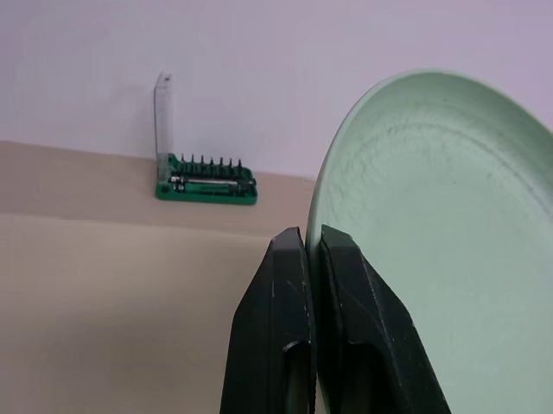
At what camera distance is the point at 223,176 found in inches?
21.66

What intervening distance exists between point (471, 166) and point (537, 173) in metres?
0.045

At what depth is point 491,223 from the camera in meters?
0.163

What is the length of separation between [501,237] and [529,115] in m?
0.068

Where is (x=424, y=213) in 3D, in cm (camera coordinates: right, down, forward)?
(6.3, 0.2, 14.5)

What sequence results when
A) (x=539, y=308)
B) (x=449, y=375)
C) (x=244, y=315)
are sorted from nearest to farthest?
(x=244, y=315) < (x=449, y=375) < (x=539, y=308)

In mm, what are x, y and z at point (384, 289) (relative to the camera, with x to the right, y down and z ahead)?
(22, 16, 69)

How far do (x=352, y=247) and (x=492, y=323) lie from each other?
0.328 feet

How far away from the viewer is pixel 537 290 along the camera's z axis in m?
0.160

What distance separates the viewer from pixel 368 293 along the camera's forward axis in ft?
0.222

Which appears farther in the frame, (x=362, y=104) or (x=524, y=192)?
(x=524, y=192)

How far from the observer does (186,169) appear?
0.543m

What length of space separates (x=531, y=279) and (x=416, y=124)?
0.093 m

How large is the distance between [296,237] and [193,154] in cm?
54.0

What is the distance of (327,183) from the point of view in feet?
0.353

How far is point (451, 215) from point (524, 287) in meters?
0.050

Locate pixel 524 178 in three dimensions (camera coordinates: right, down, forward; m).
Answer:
(0.131, -0.016, 0.180)

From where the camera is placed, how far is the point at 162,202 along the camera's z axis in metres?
0.487

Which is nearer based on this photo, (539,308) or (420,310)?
(420,310)

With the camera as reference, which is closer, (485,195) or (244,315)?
(244,315)

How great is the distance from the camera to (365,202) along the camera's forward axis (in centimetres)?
13.1

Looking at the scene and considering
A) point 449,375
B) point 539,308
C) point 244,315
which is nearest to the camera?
point 244,315

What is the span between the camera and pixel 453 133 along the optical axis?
0.541 ft
